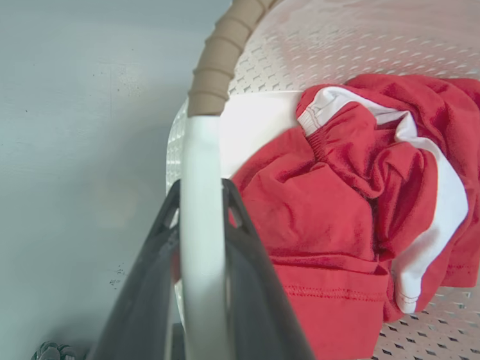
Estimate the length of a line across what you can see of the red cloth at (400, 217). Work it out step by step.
Real span ≈ 16.8 cm
Endpoints: (338, 85), (435, 292)
Span in the image = √((435 − 338)² + (292 − 85)²) = 229 px
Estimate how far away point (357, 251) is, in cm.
19.3
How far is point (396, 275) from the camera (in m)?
0.222
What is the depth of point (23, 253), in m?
0.363
